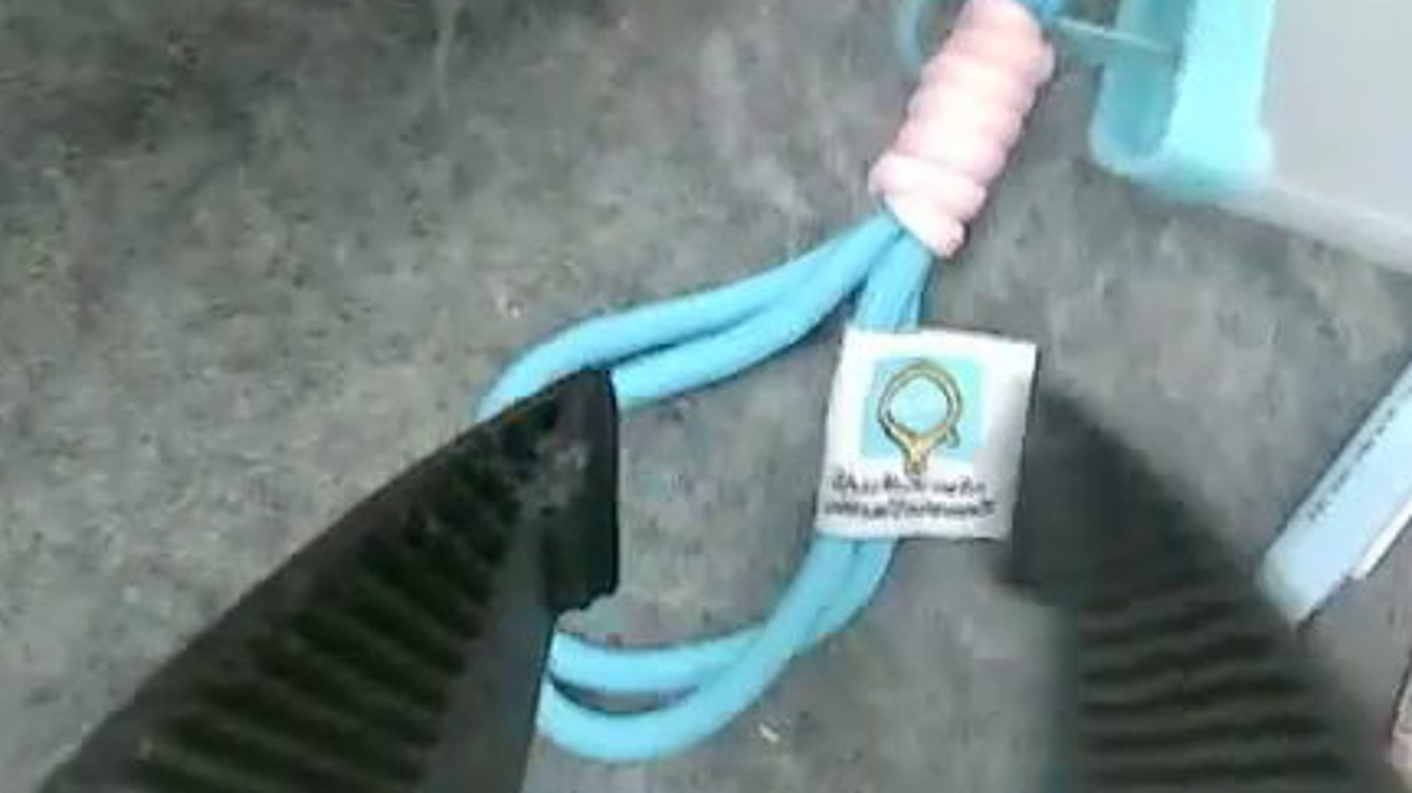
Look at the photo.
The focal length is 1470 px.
Find the real distance, not the image one, between the tag seen at column 925, row 444 and the pink bead seen at column 971, row 126. Use millimetres. Leave out the unit.
45
Tell me the width of the pink bead in the real world. Use millimetres. Leave out the unit.
15
Quick question, how long is the pink bead? Use millimetres. Leave out the unit.
35
What's the depth to the tag? Use millimetres. Leave out the unit.
208
